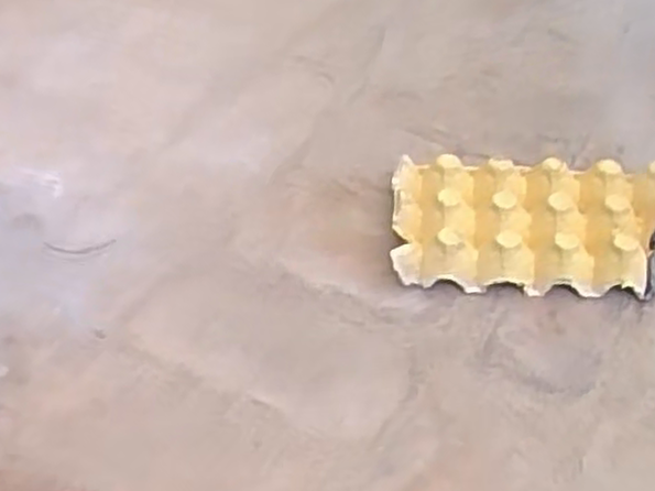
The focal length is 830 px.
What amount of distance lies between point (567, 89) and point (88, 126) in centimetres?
51.4

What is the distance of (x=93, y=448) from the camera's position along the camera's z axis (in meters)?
0.628

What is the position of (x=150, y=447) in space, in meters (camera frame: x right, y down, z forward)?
(-0.132, 0.151, 0.626)

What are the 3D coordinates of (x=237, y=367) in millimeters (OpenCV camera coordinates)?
(-73, 98, 672)

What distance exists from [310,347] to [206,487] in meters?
0.141

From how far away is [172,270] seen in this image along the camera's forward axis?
0.759 meters

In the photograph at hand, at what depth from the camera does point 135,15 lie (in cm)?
103.7

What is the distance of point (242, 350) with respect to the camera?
2.241 feet

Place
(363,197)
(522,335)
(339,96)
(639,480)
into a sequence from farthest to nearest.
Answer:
1. (339,96)
2. (363,197)
3. (522,335)
4. (639,480)

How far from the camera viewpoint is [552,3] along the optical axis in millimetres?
1002

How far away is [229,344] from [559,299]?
27.9 cm

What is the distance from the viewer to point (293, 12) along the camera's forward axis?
102.7 cm

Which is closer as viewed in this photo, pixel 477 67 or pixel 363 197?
pixel 363 197

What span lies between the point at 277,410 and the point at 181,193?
0.274 meters

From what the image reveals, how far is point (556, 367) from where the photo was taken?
0.651 metres

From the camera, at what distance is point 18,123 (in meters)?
0.935

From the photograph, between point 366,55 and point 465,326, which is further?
point 366,55

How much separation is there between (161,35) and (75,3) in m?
0.116

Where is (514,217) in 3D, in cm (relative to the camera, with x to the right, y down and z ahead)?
(16.5, -2.5, 72.3)

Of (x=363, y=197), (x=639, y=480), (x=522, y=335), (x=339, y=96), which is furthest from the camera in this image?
(x=339, y=96)

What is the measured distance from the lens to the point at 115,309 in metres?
0.725

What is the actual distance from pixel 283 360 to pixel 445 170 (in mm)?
226

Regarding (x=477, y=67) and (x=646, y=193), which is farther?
(x=477, y=67)
